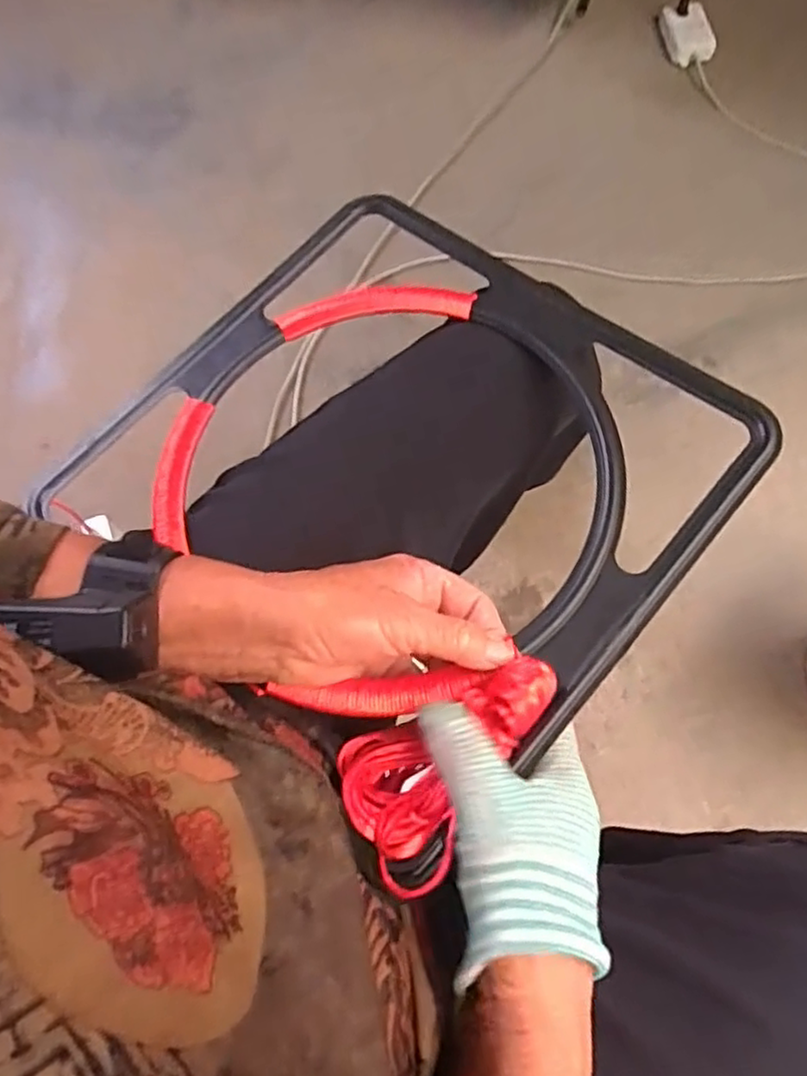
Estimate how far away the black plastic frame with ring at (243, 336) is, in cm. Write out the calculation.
Edges: (31, 507), (778, 424)
True size ≈ 44.5 cm
Apparent size = sqrt((778 - 31)^2 + (507 - 424)^2) = 752 px
Focal length ≈ 670 px
Distance = focal length * true size / apparent size = 670 * 44.5 / 752 = 39.6 cm
